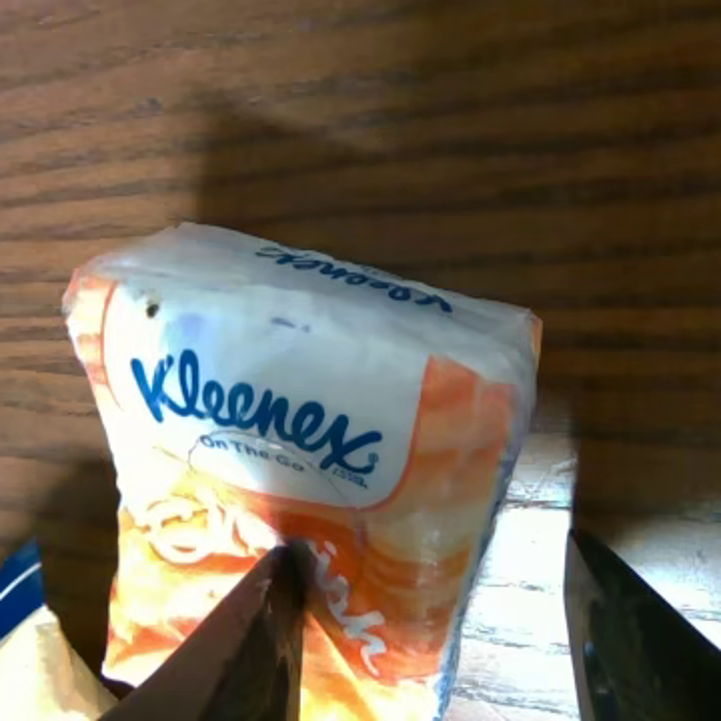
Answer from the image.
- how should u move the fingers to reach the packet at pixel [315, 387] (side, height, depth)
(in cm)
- left 1.1 cm, up 3.8 cm, back 0.7 cm
